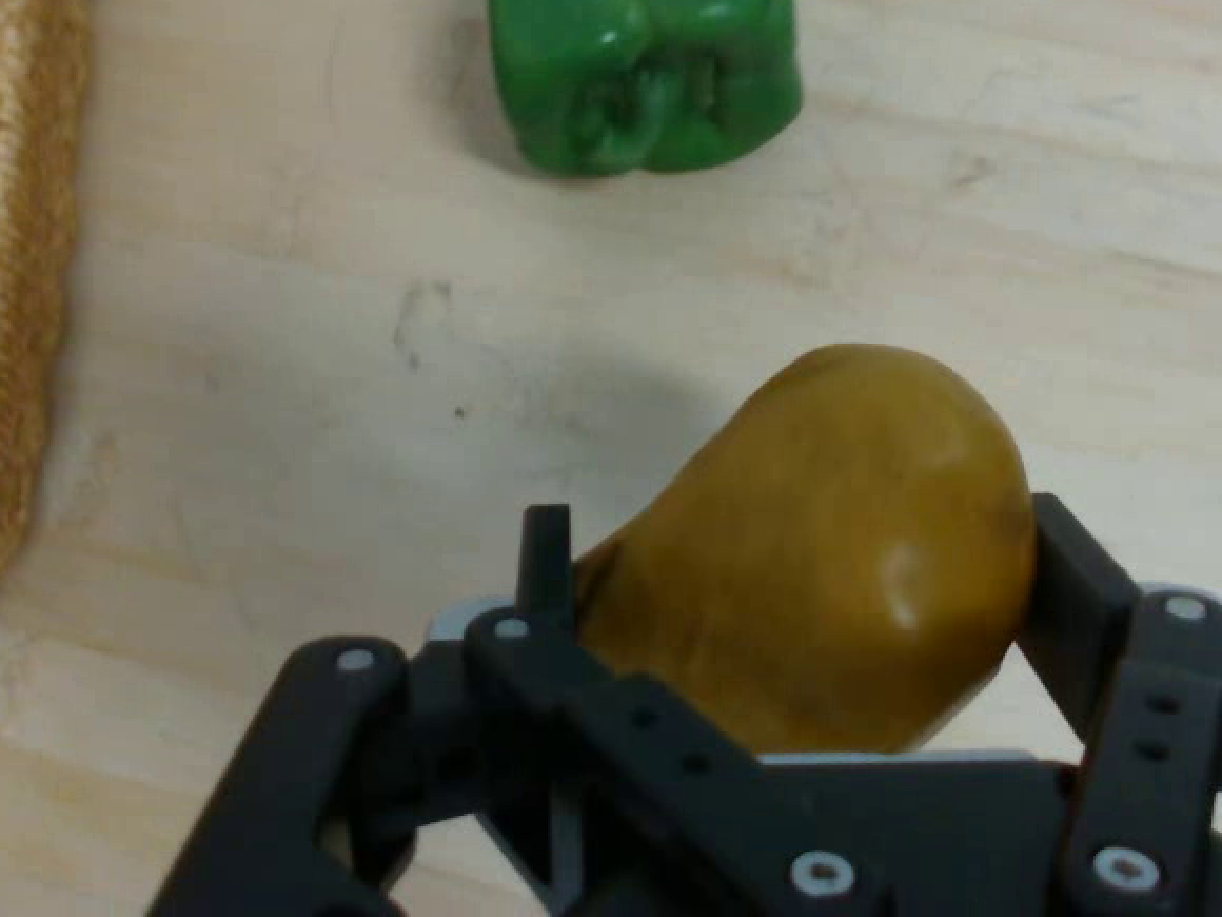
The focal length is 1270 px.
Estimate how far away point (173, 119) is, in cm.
31.5
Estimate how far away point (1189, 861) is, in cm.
9.5
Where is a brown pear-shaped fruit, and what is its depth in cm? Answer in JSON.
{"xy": [837, 540], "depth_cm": 16.7}
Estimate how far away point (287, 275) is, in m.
0.30
